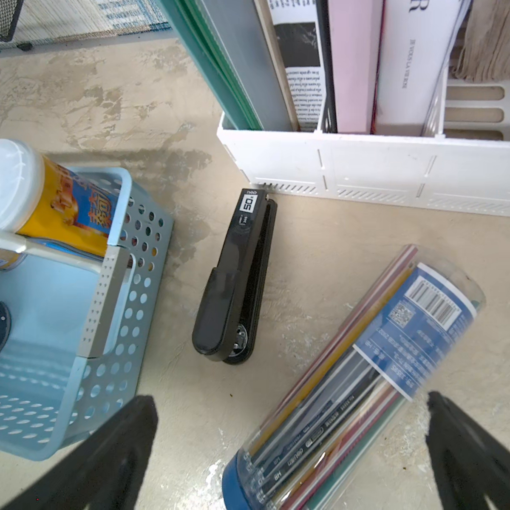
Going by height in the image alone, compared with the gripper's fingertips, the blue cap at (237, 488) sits lower.
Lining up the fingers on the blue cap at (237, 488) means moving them 3.5 centimeters left and 12.1 centimeters down.
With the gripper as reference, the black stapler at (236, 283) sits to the left.
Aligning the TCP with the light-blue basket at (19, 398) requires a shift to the left.
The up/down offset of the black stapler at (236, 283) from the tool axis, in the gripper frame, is 3.7 centimeters down.
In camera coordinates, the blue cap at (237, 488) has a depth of 18.4 centimeters.
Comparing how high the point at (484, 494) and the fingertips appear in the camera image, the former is lower.
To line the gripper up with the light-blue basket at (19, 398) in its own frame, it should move 27.2 centimeters left and 16.2 centimeters down.
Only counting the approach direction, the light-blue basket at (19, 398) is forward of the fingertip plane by 13.0 centimeters.
